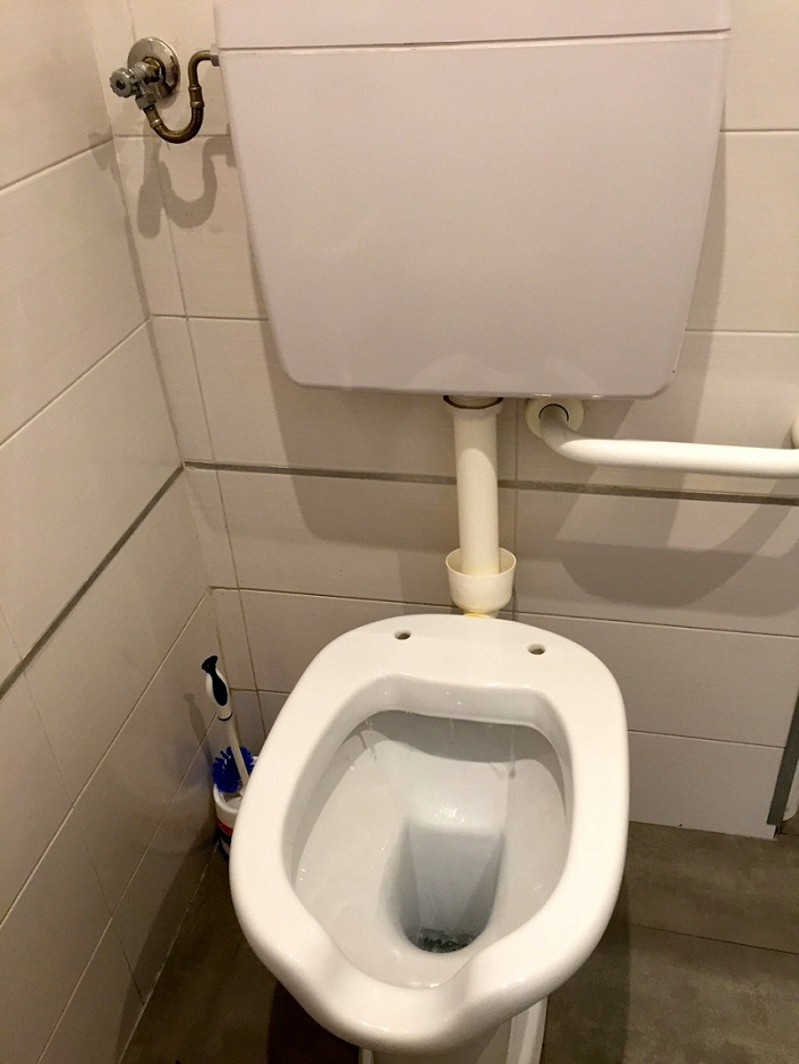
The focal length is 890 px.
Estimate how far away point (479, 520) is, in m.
0.981
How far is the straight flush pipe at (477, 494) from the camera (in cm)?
102.3
